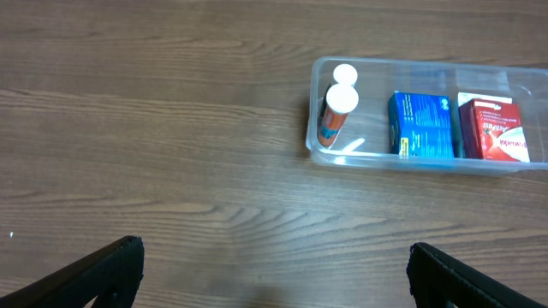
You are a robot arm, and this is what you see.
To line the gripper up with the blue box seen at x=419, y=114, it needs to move eight inches to the right.
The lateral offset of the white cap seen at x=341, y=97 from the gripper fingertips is three inches to the right.
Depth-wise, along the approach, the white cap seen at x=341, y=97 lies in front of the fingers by nine inches.
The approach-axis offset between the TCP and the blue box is thirteen inches.
